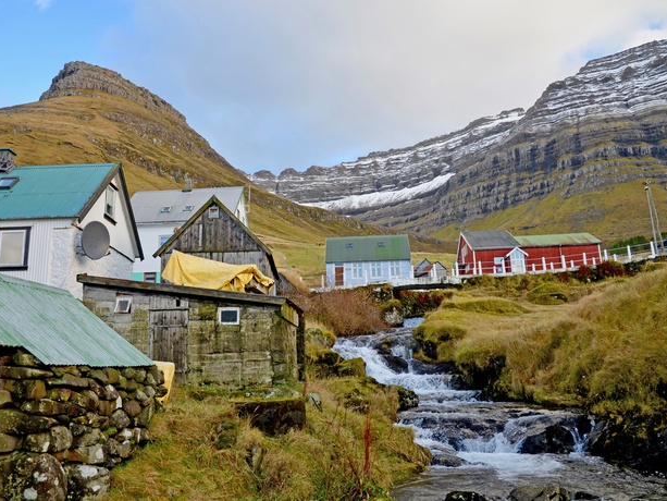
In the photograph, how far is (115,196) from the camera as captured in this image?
1122 inches

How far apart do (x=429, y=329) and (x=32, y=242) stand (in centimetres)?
2317

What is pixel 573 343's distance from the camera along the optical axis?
80.2ft

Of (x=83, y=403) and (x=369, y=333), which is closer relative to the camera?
(x=83, y=403)

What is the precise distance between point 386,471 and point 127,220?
21.8m

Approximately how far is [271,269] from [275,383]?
16306 millimetres

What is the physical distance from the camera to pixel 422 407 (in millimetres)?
23631

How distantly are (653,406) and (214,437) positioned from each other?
1355 cm

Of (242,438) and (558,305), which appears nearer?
(242,438)

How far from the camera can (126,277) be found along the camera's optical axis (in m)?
29.9

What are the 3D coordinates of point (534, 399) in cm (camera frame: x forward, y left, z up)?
(2326, -854, -631)

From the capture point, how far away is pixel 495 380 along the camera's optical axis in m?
26.1

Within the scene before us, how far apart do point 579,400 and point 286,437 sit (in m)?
13.3

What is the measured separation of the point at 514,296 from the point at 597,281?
7584mm

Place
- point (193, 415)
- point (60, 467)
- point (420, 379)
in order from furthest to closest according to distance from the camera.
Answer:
point (420, 379), point (193, 415), point (60, 467)

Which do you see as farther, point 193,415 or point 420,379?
point 420,379

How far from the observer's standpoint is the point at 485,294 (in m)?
51.6

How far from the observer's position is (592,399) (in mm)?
20213

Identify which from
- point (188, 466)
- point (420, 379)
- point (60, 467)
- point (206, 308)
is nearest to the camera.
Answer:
point (60, 467)

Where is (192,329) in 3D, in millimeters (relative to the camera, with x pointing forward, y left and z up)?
(16677, 4355, -2430)

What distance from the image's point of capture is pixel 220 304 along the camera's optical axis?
16.8 m

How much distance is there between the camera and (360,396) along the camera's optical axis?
2100 cm

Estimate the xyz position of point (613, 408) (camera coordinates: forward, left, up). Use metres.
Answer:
(18.65, -9.49, -5.38)
